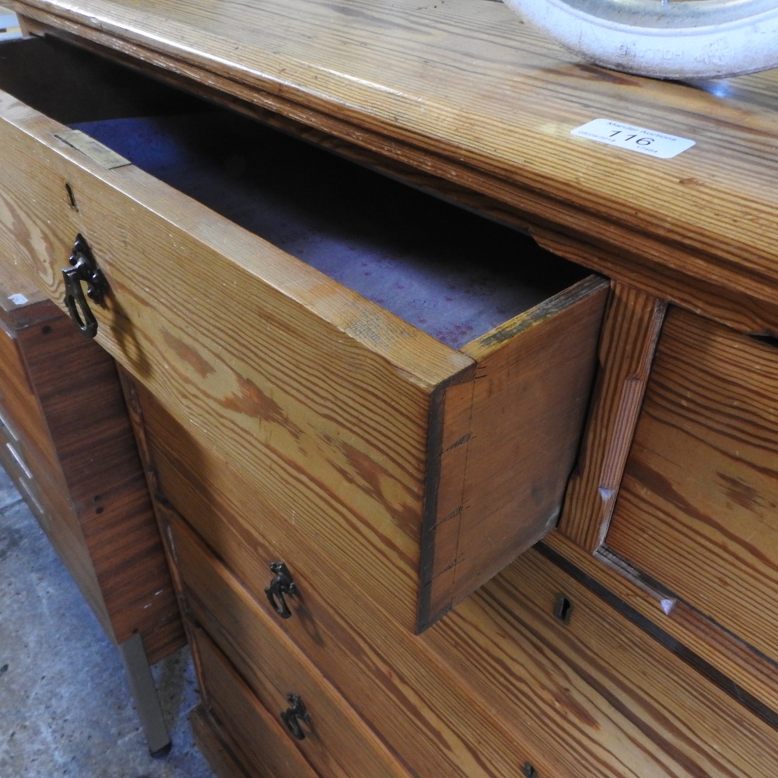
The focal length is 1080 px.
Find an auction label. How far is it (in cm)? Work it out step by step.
Position in the image: (632, 138)
Edge pixels: (572, 130), (690, 147)
Apparent span = sqrt((690 - 572)**2 + (147 - 130)**2) = 119 px
Real span ~ 6.4 cm
Distance from the camera = focal length * real span / apparent span = 1080 * 6.4 / 119 = 58.1 cm
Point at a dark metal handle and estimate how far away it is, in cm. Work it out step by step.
Position in the image: (75, 290)
Edge pixels: (79, 234), (87, 336)
Apparent span = sqrt((87 - 79)**2 + (336 - 234)**2) = 102 px
Real span ~ 7.2 cm
Distance from the camera = focal length * real span / apparent span = 1080 * 7.2 / 102 = 76.2 cm
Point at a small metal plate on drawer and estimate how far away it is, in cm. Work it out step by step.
Position in the image: (92, 148)
Edge pixels: (57, 132), (131, 164)
Apparent span = sqrt((131 - 57)**2 + (164 - 132)**2) = 81 px
Real span ~ 5.3 cm
Distance from the camera = focal length * real span / apparent span = 1080 * 5.3 / 81 = 70.7 cm
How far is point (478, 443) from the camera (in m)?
0.558
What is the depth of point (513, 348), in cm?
54.6
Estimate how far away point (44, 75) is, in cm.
105.7
